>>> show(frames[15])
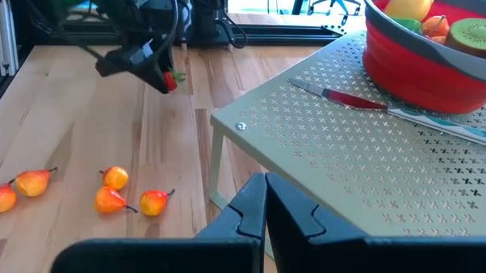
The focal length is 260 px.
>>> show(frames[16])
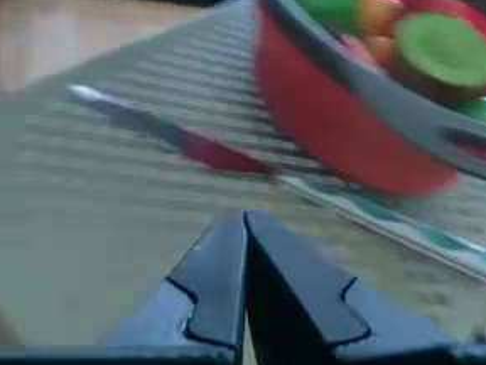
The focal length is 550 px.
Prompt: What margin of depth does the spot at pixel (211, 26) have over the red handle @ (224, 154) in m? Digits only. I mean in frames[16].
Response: 0.076

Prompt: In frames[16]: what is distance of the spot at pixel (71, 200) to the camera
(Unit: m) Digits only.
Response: 0.223

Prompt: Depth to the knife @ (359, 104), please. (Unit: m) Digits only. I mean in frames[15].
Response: 0.277

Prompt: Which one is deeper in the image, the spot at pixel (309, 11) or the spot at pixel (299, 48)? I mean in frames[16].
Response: spot at pixel (309, 11)

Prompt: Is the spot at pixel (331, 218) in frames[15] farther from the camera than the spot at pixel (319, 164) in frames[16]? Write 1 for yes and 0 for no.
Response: 0

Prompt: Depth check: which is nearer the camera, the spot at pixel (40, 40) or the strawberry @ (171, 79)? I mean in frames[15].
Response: strawberry @ (171, 79)

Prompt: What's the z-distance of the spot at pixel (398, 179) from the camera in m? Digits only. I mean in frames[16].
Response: 0.282

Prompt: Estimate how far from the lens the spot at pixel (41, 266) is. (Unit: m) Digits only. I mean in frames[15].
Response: 0.274

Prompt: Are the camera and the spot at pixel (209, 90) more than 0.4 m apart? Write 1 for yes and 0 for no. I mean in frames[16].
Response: 0

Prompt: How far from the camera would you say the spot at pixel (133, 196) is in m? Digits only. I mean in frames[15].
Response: 0.341

